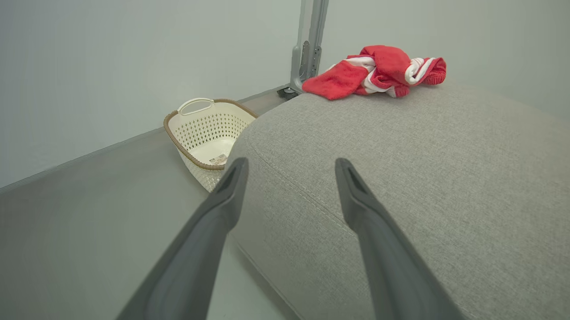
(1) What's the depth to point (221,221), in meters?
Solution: 0.079 m
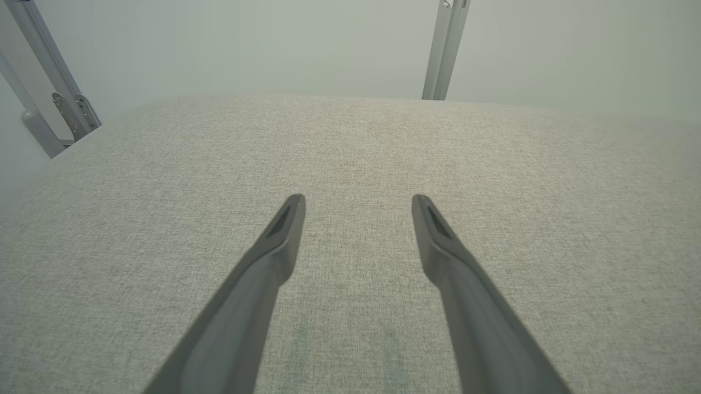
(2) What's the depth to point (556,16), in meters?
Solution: 0.581 m
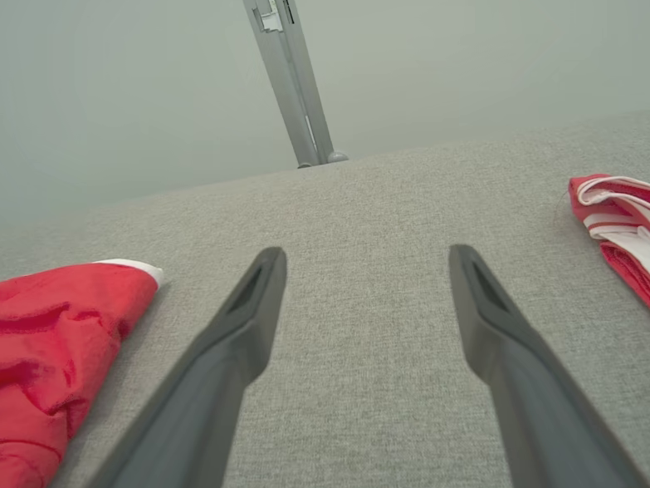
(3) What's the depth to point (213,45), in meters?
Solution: 0.620 m
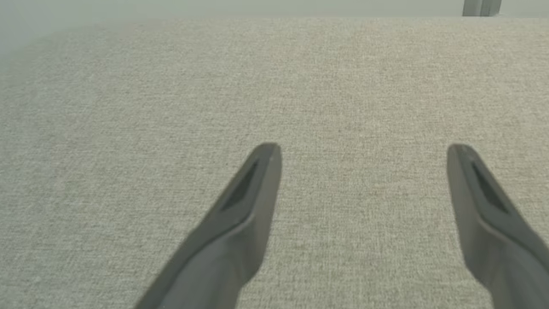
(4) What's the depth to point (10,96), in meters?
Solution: 0.325 m
